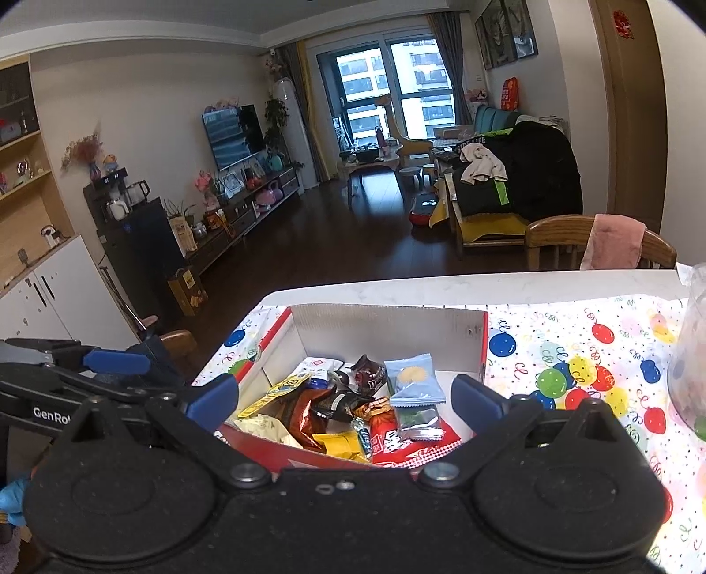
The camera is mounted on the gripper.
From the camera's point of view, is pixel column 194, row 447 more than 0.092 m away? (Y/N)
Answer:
N
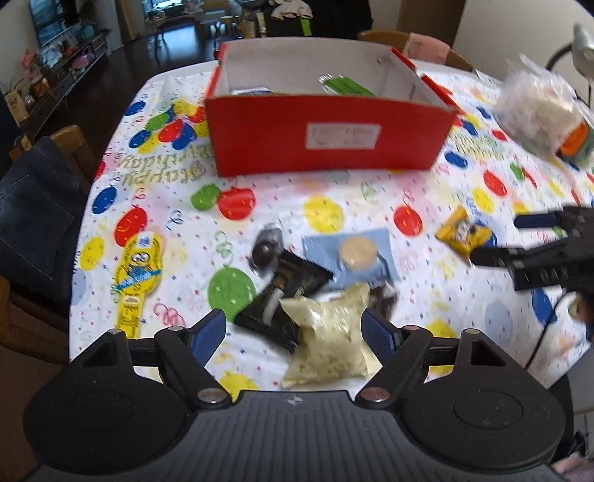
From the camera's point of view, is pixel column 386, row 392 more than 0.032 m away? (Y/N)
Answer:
Y
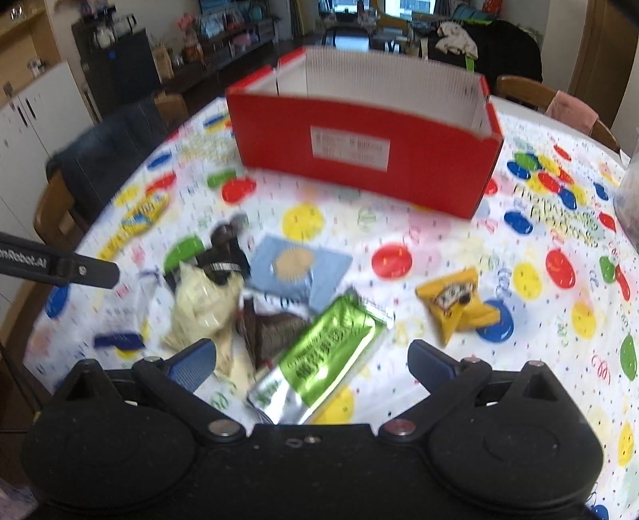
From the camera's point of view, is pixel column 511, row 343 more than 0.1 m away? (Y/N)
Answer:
Y
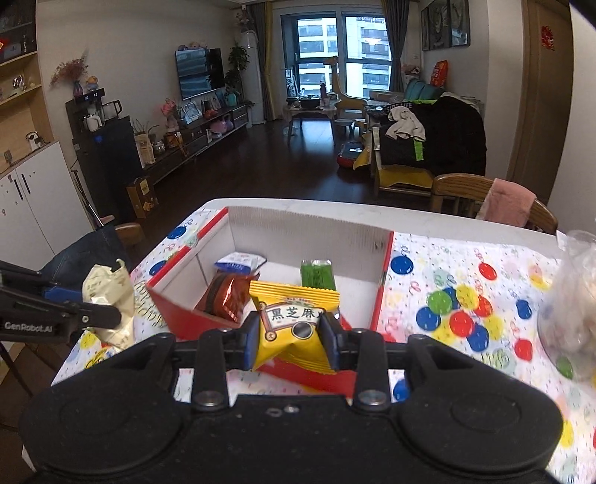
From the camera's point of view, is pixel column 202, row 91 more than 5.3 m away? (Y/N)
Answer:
N
